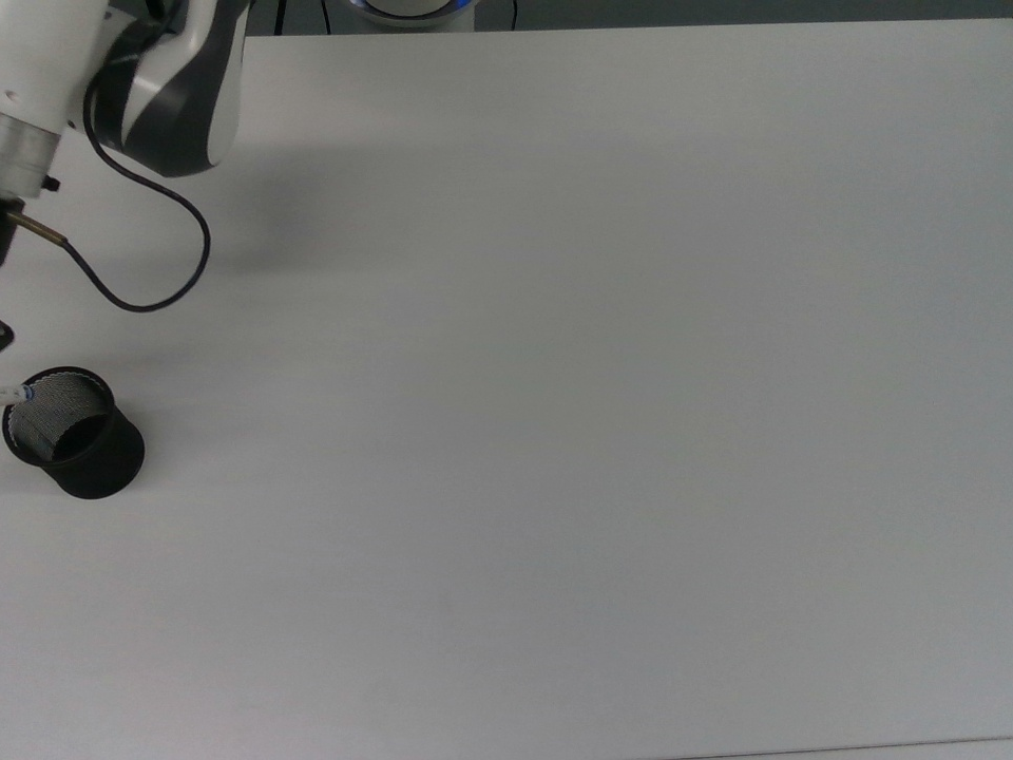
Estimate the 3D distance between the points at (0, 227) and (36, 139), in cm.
6.4
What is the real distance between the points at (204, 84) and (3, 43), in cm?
13.4
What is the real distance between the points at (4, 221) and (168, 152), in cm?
12.4
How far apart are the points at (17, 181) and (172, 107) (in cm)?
12.0
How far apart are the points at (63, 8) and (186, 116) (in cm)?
10.6
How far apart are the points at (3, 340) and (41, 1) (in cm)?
22.0
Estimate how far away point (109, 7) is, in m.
0.682
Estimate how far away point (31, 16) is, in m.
0.584
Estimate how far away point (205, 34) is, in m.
0.677
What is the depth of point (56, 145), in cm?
63.6
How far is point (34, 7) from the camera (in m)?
0.584
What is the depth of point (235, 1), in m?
0.679
